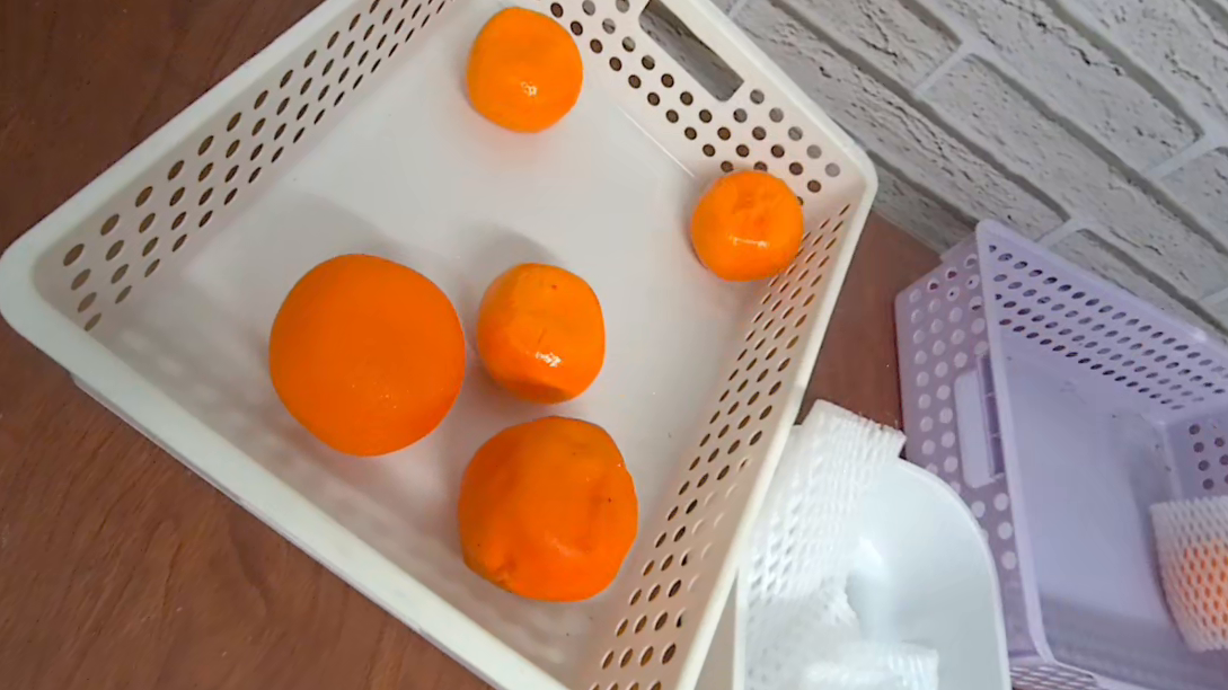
Operator: Does the purple basket near x=1078, y=408 lie within pixel columns 0 to width / 2?
Robot: no
Operator: In a largest-first ranking, would it be wrong to place the fruit near x=522, y=64 ahead of the white basket near x=334, y=149?
Robot: yes
Operator: If this photo were rotated 180 degrees, which would then sit nearer the top edge, the fruit near x=522, y=64 or the orange near x=364, y=333?
Robot: the orange
